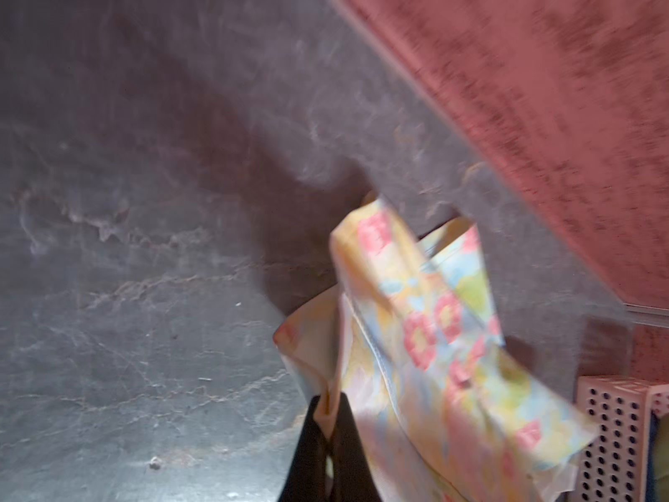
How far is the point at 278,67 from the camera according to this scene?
0.189 metres

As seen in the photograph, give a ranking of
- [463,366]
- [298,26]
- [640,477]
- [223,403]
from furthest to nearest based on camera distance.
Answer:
[640,477], [463,366], [298,26], [223,403]

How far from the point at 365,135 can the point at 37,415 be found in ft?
0.822

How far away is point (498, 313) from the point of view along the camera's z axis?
0.344 meters

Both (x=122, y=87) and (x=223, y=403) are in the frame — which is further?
(x=223, y=403)

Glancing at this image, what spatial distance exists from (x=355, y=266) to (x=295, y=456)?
15.5 cm

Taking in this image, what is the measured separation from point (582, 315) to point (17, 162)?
0.688 metres

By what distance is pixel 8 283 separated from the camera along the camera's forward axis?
0.122m

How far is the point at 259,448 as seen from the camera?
0.608 feet

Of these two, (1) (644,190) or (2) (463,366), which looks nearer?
(2) (463,366)

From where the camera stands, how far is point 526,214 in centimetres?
38.1

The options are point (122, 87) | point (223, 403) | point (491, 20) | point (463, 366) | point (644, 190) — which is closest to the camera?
point (122, 87)

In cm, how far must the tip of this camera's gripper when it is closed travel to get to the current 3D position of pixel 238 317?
10.1

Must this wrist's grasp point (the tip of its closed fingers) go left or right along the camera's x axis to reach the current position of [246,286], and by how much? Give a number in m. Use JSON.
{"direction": "left", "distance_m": 0.055}

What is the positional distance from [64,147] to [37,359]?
9.4cm

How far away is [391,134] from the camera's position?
0.812ft

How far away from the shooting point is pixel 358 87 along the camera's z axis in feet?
0.744

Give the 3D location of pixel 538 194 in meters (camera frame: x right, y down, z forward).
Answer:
(0.284, -0.074, 0.400)

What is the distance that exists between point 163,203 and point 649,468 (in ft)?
2.218

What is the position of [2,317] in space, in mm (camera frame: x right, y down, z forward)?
(-147, 27, 121)

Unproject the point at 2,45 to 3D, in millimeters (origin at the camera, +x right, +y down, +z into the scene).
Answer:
(-146, -85, 120)

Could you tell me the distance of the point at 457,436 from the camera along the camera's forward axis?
27.3 centimetres

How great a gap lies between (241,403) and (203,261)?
8.8 cm

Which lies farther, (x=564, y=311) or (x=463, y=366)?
(x=564, y=311)

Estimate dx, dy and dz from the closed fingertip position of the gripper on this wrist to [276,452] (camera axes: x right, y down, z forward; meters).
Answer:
(-0.038, 0.078, 0.096)

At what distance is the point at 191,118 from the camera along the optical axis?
0.528 feet

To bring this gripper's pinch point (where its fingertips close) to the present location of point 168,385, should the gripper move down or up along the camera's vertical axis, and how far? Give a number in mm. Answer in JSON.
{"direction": "down", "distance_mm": 21}
